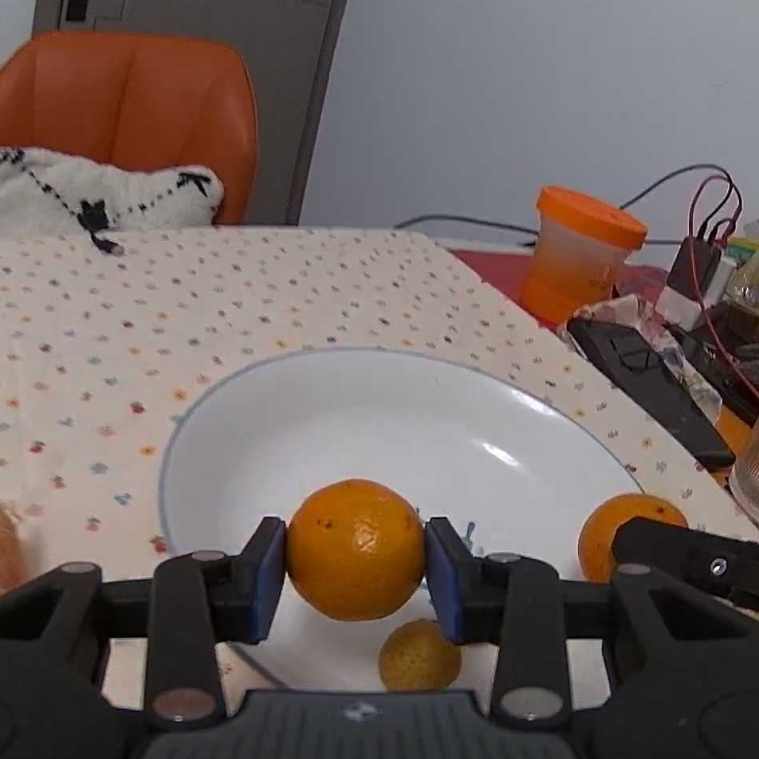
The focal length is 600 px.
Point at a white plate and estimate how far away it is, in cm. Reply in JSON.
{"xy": [473, 449], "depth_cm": 28.6}
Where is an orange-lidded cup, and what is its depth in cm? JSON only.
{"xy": [587, 237], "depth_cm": 44.5}
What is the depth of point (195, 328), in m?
0.35
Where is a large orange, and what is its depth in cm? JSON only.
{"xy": [353, 546], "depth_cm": 13.6}
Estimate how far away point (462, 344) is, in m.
0.41
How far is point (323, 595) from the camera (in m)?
0.14
